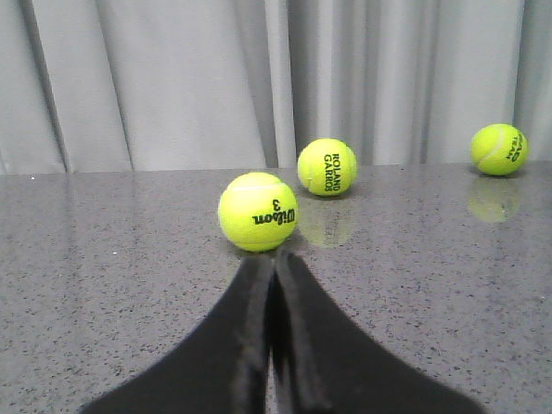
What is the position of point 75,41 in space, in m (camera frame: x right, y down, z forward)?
(-0.268, -0.221, 0.599)

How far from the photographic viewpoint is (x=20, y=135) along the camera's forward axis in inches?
25.52

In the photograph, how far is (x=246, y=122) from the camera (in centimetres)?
65.1

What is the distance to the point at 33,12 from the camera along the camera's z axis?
1.966 ft

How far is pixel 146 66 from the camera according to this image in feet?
2.056

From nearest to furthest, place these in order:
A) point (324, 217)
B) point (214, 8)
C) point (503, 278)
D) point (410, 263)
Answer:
1. point (503, 278)
2. point (410, 263)
3. point (324, 217)
4. point (214, 8)

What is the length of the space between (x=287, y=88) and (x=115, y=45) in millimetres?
245

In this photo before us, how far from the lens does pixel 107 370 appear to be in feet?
0.869

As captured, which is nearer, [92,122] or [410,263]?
[410,263]

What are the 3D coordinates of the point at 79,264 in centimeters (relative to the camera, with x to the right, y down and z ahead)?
(-16.8, 4.9, 39.4)

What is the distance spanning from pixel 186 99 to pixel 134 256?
12.10 inches

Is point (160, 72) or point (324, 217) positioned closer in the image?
point (324, 217)

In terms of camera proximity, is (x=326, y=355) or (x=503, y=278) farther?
(x=503, y=278)

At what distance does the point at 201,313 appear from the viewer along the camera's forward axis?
0.316 meters

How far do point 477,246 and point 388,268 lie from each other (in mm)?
93

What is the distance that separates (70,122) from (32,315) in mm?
393

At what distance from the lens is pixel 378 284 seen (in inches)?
13.55

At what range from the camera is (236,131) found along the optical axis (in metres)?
0.654

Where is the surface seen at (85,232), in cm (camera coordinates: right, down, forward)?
(-19.2, 2.5, 46.1)

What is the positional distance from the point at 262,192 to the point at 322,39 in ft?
1.106

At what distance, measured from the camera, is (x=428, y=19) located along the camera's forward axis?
624 millimetres

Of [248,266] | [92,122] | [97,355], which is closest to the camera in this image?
[248,266]

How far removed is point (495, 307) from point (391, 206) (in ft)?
0.659
